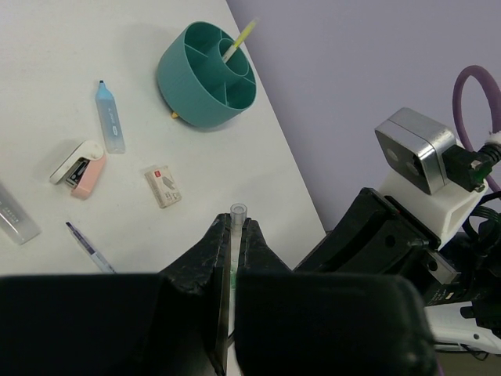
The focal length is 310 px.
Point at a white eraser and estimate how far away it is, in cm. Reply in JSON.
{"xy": [159, 178], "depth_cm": 42.9}
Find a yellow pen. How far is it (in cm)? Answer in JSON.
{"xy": [239, 41], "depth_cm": 46.5}
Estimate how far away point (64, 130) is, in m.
0.367
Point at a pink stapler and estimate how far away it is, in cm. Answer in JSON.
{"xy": [81, 168], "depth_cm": 35.1}
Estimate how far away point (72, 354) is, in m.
0.030
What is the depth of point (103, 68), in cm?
43.0
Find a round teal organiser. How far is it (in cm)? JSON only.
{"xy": [186, 92], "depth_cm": 44.5}
